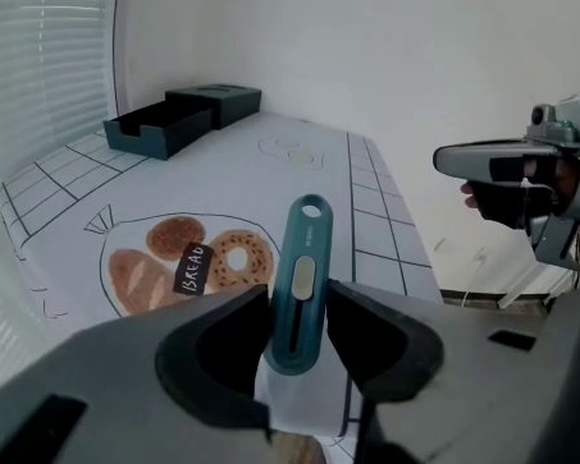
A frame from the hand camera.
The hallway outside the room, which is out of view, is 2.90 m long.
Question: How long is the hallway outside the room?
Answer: 2.90 m

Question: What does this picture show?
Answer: A gripper holding a teal utility knife over a white table covering printed with food drawings, with dark boxes at the back and another gripper device to the right.

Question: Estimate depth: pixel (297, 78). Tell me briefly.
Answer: The camera is separated from pixel (297, 78) by 42.4 cm.

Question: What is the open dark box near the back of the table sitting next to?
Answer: Another dark box

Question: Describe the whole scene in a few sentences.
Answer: A gripper holds a teal cutter with a pale slider above a white surface printed with line drawings, including a bag of bread and a tile-like grid. Two dark green boxes sit toward the back, near a window with blinds. On the right, another gripper-like device is held up in front of a plain pale wall.

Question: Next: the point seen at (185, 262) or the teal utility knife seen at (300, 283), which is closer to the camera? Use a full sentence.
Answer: Depth-wise, of the point seen at (185, 262) and the teal utility knife seen at (300, 283), the nearer is the teal utility knife.

